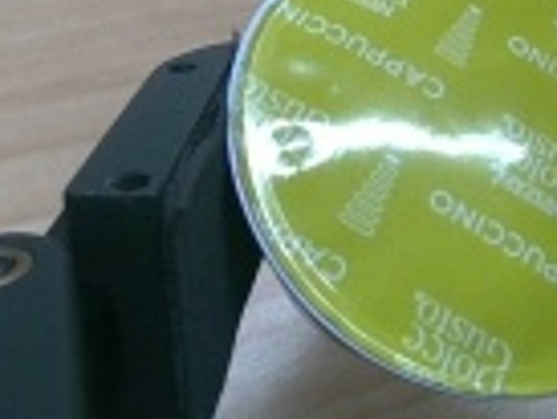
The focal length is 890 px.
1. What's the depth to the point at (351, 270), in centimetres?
about 7.6 centimetres
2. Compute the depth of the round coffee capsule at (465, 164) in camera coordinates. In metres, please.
about 0.080 metres
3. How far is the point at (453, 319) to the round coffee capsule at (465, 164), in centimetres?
about 1.4 centimetres
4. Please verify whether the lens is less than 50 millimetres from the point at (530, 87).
no
